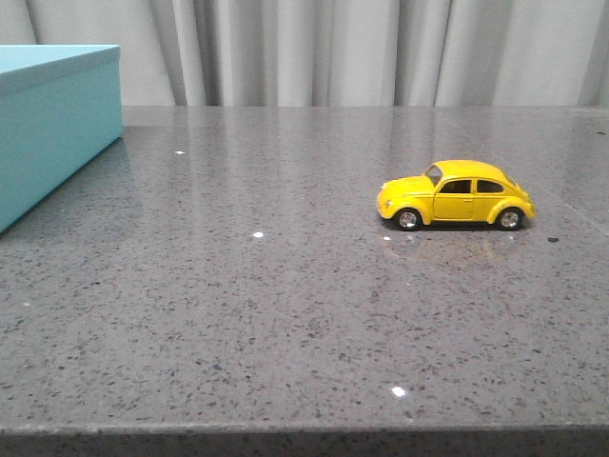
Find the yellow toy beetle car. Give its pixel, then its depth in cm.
(448, 190), 31.2 cm
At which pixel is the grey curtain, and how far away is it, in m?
(174, 53), 0.791 m
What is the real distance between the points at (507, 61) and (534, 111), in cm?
9.6
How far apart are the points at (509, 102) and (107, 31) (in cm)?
65.9
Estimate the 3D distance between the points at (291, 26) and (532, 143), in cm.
45.0
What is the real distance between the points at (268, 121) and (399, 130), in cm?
24.1
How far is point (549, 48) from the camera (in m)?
0.75
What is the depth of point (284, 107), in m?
0.76
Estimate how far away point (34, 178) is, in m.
0.36
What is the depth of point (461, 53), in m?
0.73
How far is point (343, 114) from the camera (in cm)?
78.1
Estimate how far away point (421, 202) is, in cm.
31.5
